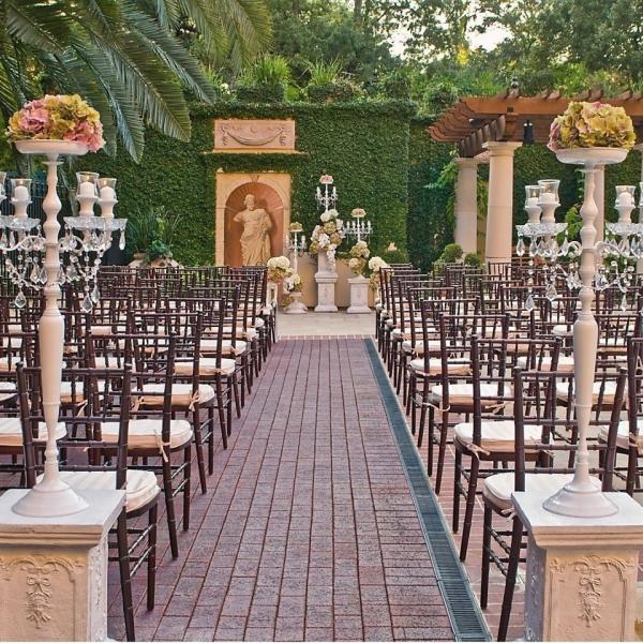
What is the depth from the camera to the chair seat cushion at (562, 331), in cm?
841.8
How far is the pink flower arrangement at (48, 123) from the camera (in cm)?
336.9
